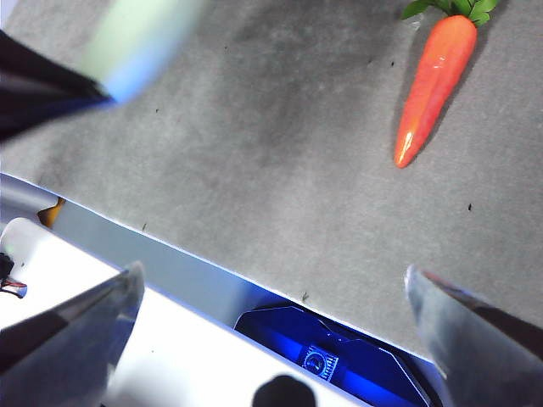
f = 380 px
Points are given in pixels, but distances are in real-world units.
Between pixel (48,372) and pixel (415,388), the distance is ninety-three centimetres.
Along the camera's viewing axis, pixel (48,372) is eight centimetres out.
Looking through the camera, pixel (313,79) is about forty-two centimetres away.
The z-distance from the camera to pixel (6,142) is eighteen centimetres.
